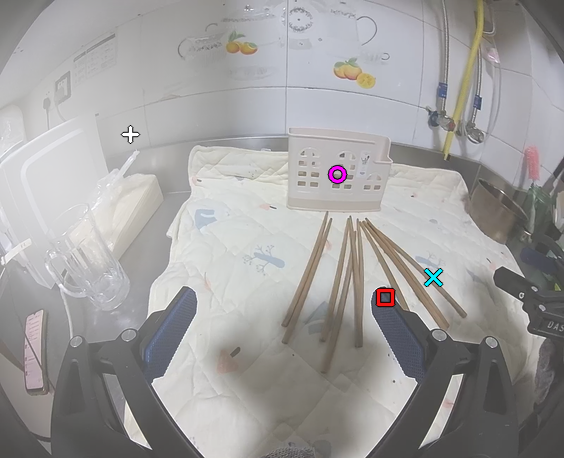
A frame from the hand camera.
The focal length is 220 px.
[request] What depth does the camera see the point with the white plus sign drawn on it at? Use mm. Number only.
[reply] 403
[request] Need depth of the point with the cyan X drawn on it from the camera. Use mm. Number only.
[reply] 268
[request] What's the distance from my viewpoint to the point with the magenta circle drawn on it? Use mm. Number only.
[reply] 360
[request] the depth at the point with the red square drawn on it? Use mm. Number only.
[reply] 93
